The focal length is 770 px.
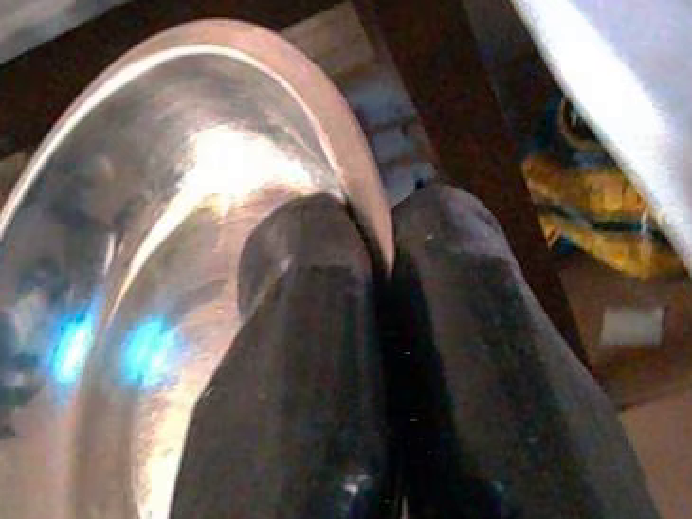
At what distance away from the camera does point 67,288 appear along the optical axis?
0.192 metres

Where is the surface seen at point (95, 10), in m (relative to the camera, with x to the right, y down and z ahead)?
(-0.160, -0.159, 0.470)

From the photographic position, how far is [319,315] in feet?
0.229

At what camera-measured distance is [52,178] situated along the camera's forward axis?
7.18 inches

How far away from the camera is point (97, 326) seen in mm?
192

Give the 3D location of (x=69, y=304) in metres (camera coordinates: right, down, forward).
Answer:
(-0.070, 0.011, 0.193)

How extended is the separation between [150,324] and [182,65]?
69mm

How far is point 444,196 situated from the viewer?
0.298 ft

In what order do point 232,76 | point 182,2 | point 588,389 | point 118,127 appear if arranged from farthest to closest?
point 182,2
point 118,127
point 232,76
point 588,389

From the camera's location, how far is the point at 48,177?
182mm

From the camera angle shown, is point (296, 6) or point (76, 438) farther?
point (296, 6)

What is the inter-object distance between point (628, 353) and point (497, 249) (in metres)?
0.911

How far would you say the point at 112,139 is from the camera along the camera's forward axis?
174 mm

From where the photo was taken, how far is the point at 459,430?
0.207ft

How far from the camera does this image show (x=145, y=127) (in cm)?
16.9

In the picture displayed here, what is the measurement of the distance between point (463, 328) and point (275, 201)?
91 mm

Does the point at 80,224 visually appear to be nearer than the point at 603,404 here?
No

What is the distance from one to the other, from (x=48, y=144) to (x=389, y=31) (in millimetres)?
358

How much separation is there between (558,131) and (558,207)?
88mm

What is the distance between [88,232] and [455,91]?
1.280ft

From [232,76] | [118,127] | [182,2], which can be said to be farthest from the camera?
[182,2]

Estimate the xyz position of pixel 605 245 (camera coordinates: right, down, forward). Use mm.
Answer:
(292, -17, 872)
